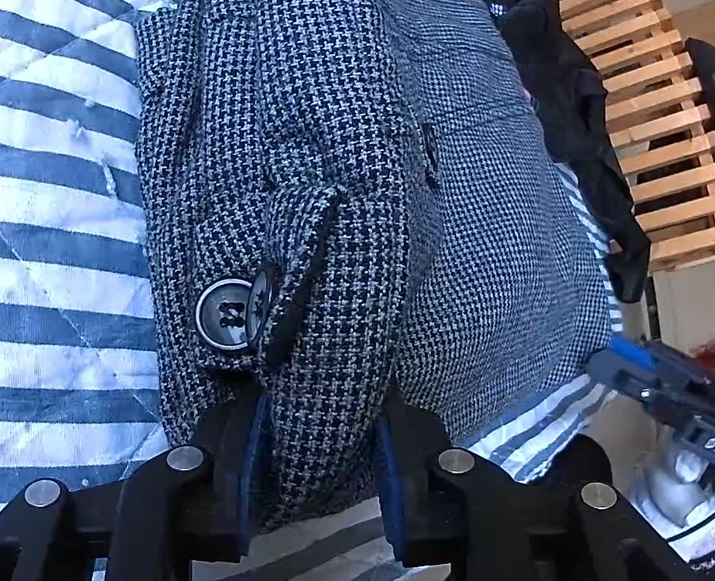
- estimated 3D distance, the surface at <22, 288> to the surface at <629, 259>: 30.5 inches
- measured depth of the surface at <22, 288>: 4.0 inches
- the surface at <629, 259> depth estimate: 26.5 inches
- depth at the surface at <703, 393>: 9.7 inches
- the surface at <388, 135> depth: 4.0 inches
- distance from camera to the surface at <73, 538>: 2.5 inches
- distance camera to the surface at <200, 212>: 4.7 inches
